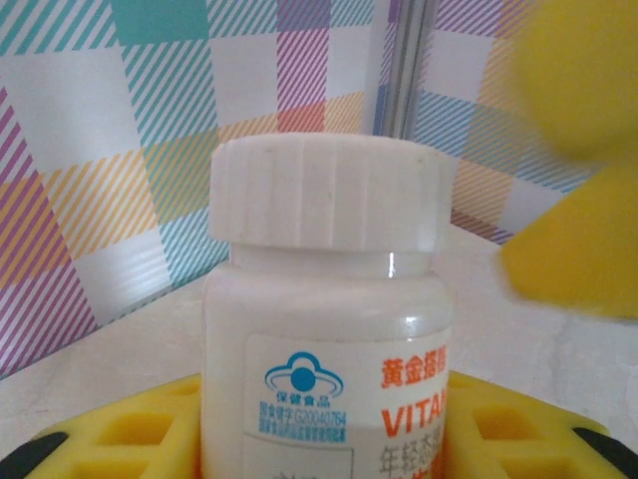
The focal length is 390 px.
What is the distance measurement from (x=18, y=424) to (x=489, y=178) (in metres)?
0.640

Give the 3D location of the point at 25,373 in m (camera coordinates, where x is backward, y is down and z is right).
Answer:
(-0.352, 0.121, -0.262)

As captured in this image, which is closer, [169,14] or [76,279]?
[169,14]

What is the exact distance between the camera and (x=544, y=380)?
0.373 metres

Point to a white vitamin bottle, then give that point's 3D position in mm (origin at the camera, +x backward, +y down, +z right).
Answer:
(329, 339), at (-49, 12, 2)

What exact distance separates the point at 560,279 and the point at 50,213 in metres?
0.374

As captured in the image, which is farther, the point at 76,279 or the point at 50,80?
the point at 76,279

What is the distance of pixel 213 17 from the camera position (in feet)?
1.220

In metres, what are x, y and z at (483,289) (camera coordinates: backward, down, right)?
(-0.478, 0.060, 0.209)

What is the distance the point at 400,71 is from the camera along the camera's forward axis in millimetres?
609

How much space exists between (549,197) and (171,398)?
61.4 centimetres

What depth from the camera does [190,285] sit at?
0.459m

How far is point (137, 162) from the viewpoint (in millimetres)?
372

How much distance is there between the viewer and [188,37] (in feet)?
1.187

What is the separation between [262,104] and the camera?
0.457 metres

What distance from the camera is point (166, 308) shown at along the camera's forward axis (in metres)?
0.426

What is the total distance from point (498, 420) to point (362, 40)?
569 mm

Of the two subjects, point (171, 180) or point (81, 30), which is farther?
point (171, 180)
